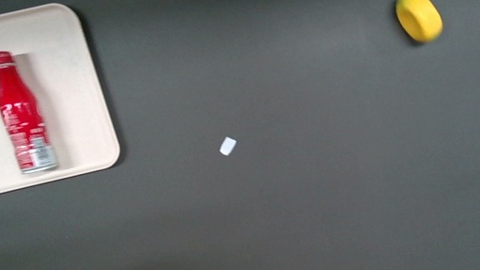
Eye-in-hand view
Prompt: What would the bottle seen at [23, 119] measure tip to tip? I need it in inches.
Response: 7.6 inches.

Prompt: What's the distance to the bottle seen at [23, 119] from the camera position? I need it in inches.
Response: 22.2 inches.

